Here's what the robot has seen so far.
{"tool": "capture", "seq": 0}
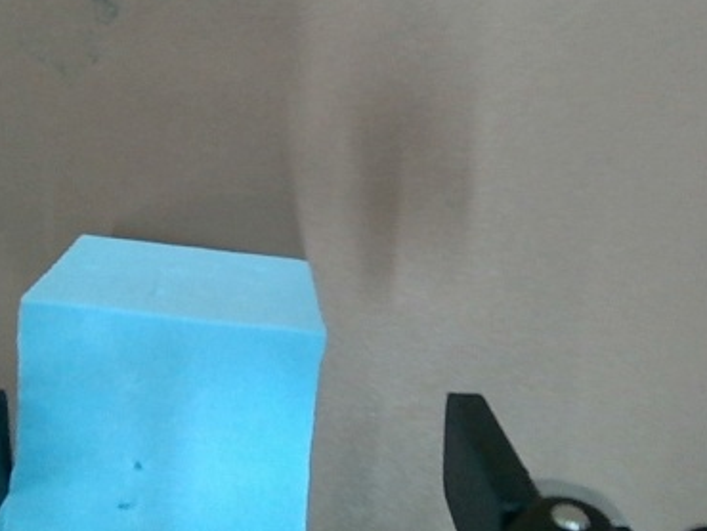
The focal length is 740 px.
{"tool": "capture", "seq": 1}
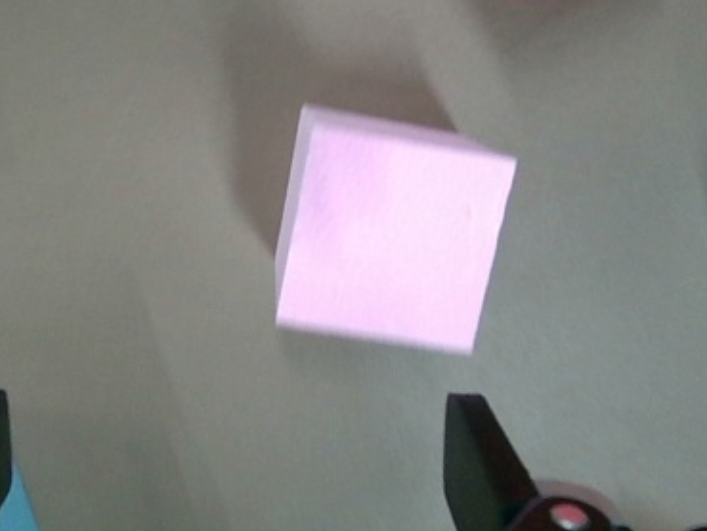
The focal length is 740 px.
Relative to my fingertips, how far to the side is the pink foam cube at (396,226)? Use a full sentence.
Laterally, the pink foam cube at (396,226) lies away from the gripper tips by 4.6 centimetres right.
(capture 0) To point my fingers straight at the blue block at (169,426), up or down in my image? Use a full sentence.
In the wrist camera image, pointing straight at the blue block at (169,426) requires the gripper to move up.
